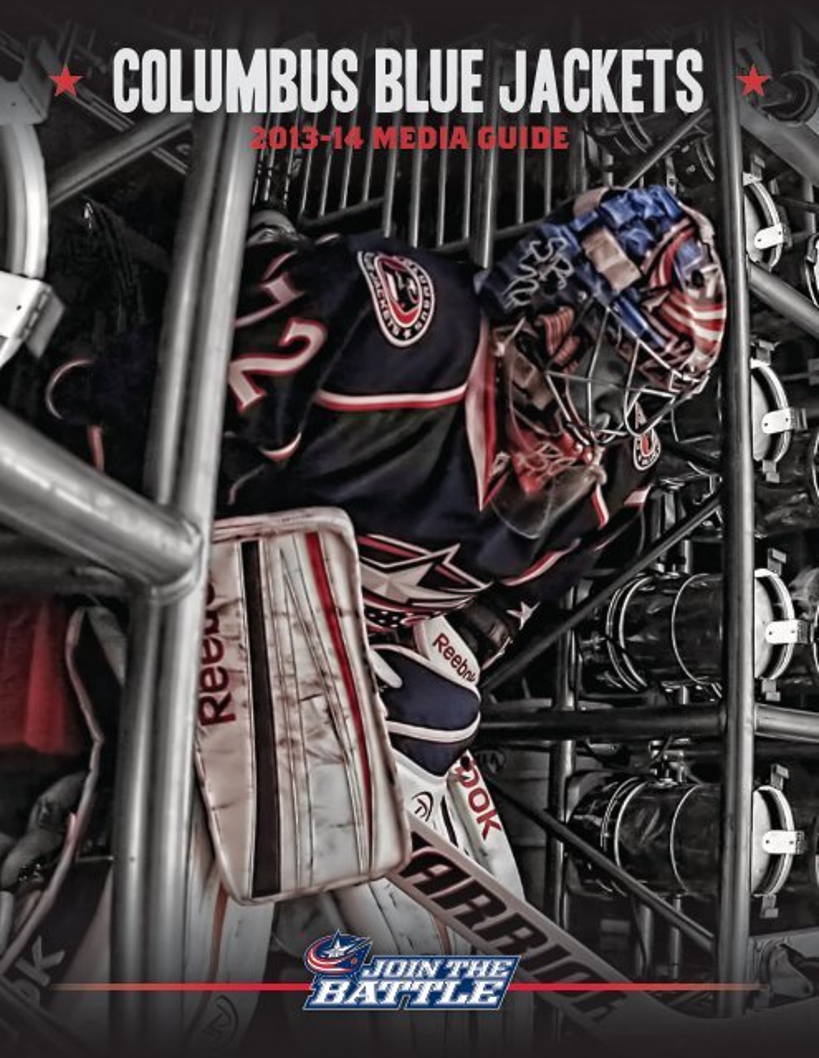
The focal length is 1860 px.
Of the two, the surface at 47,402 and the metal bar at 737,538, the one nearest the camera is the surface at 47,402.
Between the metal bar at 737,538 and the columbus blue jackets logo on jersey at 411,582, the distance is 38 cm.
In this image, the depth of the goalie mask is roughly 197 cm.
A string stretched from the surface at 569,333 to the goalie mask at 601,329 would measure 3 cm.
